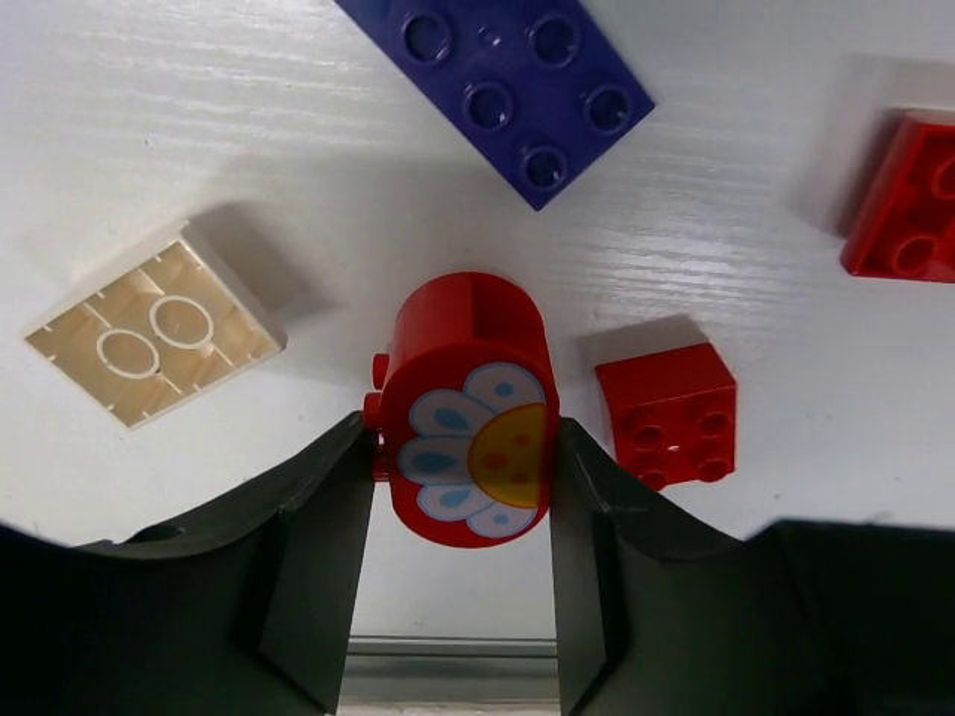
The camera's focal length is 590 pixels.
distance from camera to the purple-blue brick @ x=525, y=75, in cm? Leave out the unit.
11.0
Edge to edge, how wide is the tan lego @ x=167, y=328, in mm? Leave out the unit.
31
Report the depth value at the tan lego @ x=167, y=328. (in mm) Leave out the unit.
124
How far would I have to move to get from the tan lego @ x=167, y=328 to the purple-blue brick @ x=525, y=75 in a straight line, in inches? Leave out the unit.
3.5
